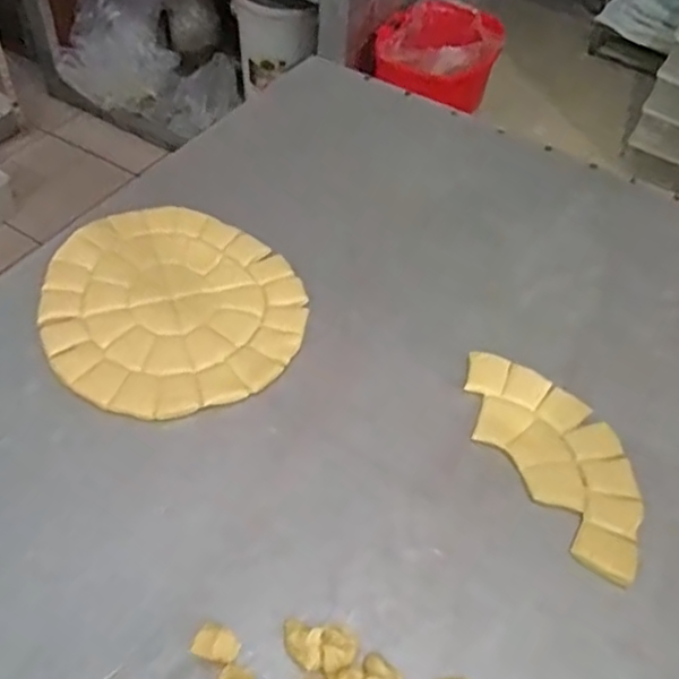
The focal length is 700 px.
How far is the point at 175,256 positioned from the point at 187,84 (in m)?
1.883

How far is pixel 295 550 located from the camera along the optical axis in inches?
24.11

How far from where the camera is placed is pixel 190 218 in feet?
2.878

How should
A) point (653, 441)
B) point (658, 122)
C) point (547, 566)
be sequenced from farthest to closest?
point (658, 122) > point (653, 441) > point (547, 566)

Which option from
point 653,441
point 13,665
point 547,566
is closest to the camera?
point 13,665

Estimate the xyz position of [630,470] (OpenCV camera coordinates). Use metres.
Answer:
(0.281, 0.126, 0.677)

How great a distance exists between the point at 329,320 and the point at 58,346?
0.944 ft

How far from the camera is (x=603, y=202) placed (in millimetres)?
971

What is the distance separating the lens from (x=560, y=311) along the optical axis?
2.697 feet

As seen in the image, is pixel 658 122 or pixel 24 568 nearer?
pixel 24 568

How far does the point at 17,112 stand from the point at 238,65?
2.731 feet

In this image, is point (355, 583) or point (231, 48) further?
point (231, 48)

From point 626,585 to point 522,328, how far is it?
29.7 cm

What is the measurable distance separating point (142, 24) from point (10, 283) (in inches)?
82.47

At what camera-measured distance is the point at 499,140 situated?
1.050 meters

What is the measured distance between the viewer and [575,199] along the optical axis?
3.158ft

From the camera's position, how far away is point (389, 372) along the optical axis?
0.737 metres

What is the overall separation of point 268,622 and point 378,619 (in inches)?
3.54

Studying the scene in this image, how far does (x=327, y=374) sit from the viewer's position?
73.0 cm

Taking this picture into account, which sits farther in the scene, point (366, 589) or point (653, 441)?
point (653, 441)

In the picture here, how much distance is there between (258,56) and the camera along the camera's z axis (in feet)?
7.736

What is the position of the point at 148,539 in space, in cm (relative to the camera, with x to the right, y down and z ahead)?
(-16.7, 17.5, 61.6)

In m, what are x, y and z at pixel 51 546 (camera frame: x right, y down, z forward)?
(-0.248, 0.178, 0.606)
